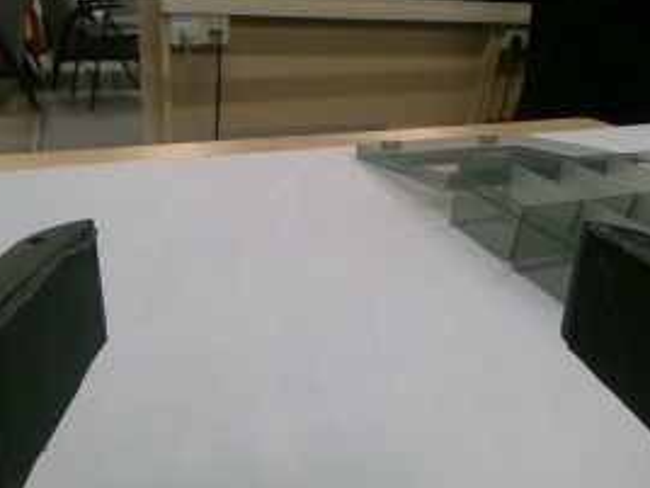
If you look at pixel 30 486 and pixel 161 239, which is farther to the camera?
pixel 161 239

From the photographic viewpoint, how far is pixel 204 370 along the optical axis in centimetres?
23.1

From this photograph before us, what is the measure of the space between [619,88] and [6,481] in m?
1.367

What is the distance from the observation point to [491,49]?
1779mm

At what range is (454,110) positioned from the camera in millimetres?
1868

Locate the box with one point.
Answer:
(602, 195)

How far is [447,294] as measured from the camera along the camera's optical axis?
307mm

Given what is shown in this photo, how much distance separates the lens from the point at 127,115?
101.64 inches

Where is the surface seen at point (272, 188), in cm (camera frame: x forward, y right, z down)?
(41.8, -4.2, -4.4)

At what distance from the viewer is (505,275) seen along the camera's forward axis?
1.088 feet

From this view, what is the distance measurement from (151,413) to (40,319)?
0.148 meters

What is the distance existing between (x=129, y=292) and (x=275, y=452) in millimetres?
128

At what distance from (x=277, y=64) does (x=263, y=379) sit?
4.958 ft

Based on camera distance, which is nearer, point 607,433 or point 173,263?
point 607,433

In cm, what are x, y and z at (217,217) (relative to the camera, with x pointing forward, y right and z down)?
(36.5, -7.6, -1.9)

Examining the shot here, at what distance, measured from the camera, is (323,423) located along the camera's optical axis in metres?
0.213

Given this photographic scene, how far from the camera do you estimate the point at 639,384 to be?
88 mm

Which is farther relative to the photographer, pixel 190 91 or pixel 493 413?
pixel 190 91
